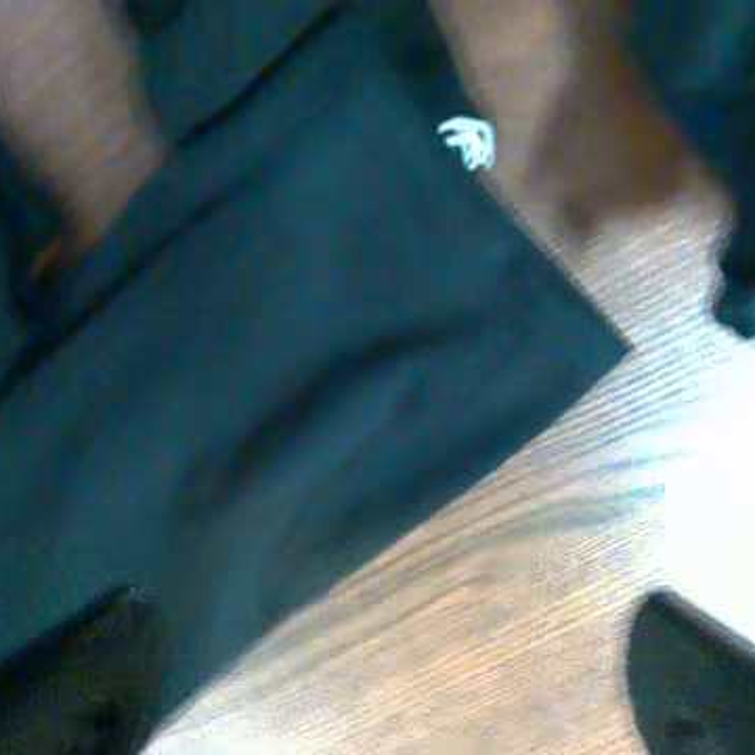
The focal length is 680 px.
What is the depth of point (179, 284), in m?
0.202
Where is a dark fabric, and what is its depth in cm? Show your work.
Pixel: (324, 338)
Endpoints: (19, 357), (260, 634)
Size in the image = √((260 − 19)² + (634 − 357)²) = 367 px
True size ≈ 11.8 cm
Distance from the camera = focal length × true size / size in the image = 680 × 11.8 / 367 = 21.9 cm
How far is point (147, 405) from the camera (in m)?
0.212
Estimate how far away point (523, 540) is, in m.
0.217
